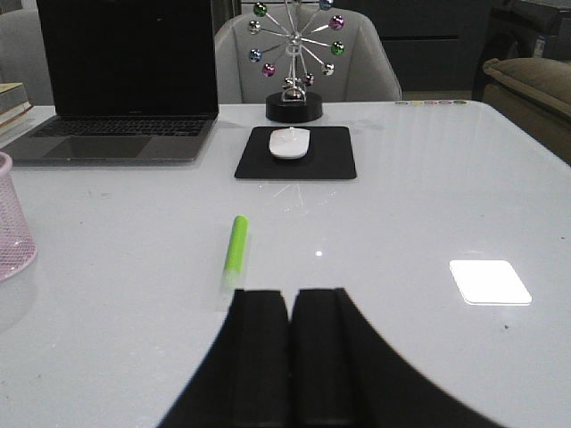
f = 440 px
Operator: The spot at (158,112) and the green marker near (236,249): which is further from the camera?
Robot: The spot at (158,112), it's more distant.
Operator: Which sits in front relative to the camera, the holder near (13,218) or the spot at (229,333)?
Robot: The spot at (229,333) is closest.
Operator: Tell me the distance from the viewpoint to the spot at (495,321). Report lengths in cm.
Robot: The camera is 34.9 cm from the spot at (495,321).
Operator: What is the distance between the camera and the spot at (401,303), in cm?
Robot: Estimated at 36.9 cm.
